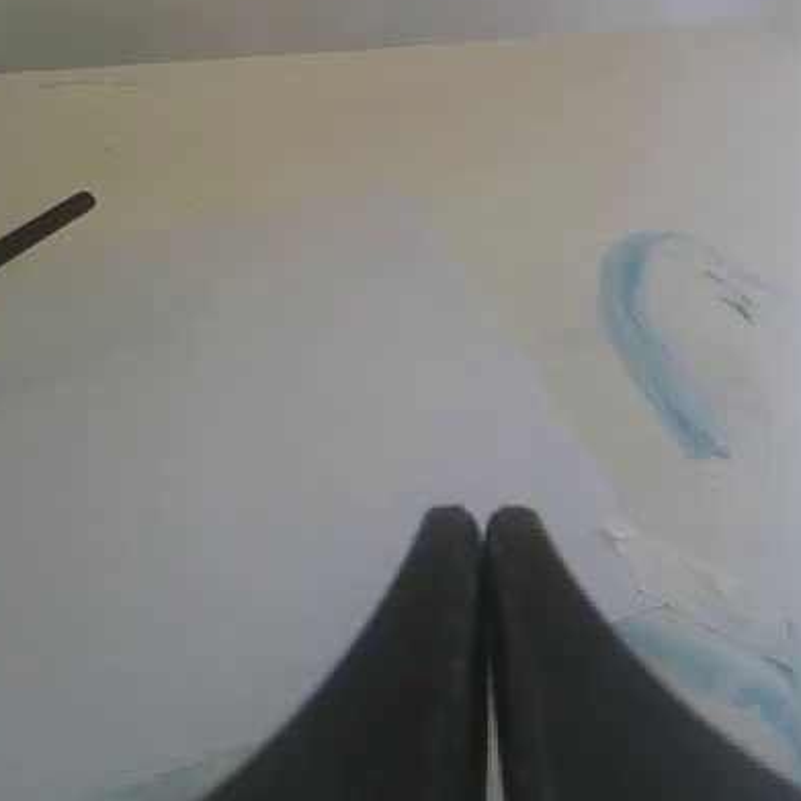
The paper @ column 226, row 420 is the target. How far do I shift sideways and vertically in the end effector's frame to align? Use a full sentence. It's 0.087 m left and 0.095 m down in the gripper's frame.
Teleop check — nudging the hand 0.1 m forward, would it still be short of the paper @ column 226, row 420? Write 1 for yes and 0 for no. 1
